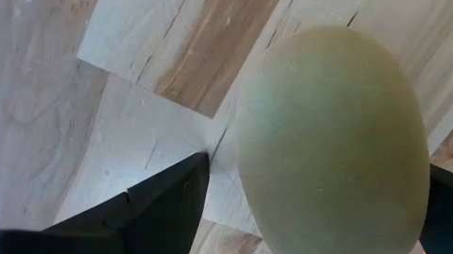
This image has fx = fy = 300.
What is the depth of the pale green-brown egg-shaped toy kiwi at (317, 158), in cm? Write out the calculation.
Real span ≈ 4.7 cm
Opposite edges: (240, 178), (425, 132)
Apparent span = √((425 - 240)² + (178 - 132)²) = 191 px
Distance from the camera = focal length · real span / apparent span = 300 · 4.7 / 191 = 7.4 cm
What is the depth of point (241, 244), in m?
0.12
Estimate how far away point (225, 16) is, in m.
0.09
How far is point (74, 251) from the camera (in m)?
0.05
